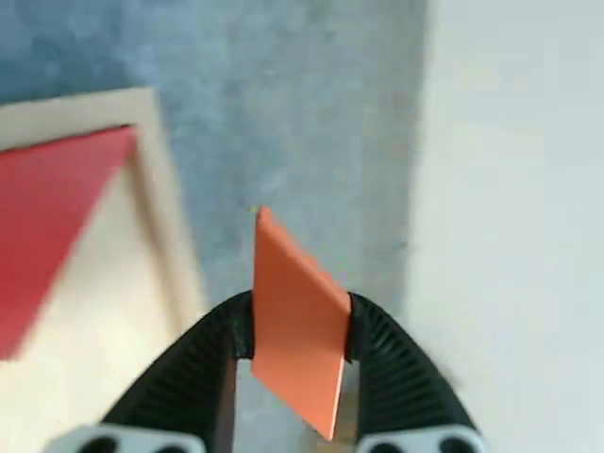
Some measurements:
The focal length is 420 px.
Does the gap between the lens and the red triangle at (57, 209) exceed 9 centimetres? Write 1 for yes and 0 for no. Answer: 1
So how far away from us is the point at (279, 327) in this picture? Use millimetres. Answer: Looks like 114 millimetres.
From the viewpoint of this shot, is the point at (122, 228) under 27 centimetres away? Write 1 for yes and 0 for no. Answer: 1
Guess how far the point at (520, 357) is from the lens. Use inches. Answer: 13 inches from the camera.
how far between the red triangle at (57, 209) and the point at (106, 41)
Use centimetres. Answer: Estimated: 5 centimetres.
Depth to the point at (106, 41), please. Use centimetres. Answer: 13 centimetres or so.
